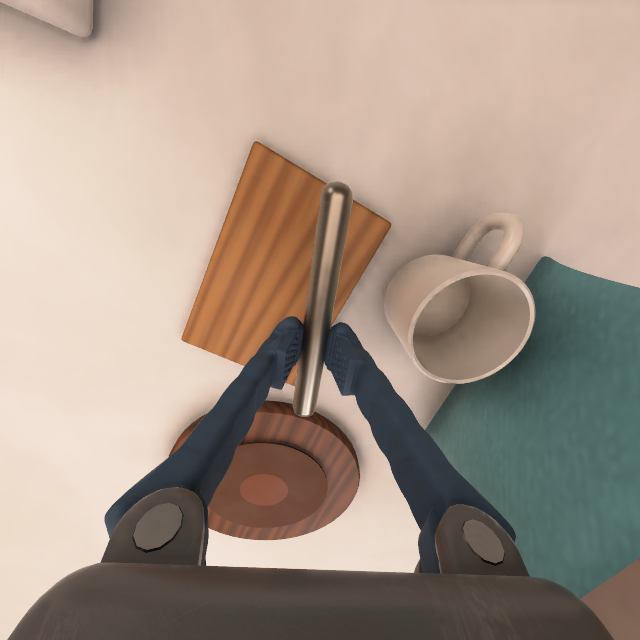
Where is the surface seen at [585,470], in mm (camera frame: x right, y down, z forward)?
(157, 89, 153)

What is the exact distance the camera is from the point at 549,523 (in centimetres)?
16.2

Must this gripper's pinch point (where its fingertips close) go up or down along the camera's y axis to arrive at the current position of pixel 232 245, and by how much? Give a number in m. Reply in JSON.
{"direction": "up", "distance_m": 0.075}

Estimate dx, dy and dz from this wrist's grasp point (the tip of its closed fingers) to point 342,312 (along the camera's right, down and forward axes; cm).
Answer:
(2.5, -2.1, 6.7)

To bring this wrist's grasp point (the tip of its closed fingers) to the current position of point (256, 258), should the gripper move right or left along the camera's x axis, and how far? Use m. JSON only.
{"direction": "left", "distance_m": 0.048}

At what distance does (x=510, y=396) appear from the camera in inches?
8.14

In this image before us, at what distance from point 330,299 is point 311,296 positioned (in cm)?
1.2

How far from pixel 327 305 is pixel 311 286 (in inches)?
0.59

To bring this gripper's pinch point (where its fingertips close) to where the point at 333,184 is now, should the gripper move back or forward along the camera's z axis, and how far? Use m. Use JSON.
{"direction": "back", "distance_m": 0.043}

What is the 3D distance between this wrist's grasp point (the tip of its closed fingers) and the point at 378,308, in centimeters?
9.3

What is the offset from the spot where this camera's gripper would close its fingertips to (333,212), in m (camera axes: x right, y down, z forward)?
(0.011, -0.071, -0.041)

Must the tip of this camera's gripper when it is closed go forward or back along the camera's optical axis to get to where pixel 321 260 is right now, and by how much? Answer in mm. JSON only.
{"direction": "back", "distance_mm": 31}

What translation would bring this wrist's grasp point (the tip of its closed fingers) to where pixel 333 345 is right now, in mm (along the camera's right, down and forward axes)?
(13, 2, -13)

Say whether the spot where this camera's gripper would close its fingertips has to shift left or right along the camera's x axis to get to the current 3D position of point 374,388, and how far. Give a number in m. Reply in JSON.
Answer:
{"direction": "right", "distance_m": 0.030}

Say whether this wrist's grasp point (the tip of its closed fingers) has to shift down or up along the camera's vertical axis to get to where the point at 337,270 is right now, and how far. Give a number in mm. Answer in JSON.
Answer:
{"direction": "up", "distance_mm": 43}

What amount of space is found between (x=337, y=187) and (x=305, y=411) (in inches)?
5.76

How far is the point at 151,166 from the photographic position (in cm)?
19.1

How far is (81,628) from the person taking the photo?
0.118 ft

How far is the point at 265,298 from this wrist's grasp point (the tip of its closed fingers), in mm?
75

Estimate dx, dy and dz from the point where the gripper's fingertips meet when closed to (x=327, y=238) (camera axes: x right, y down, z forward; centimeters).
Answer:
(0.8, -5.9, -3.6)
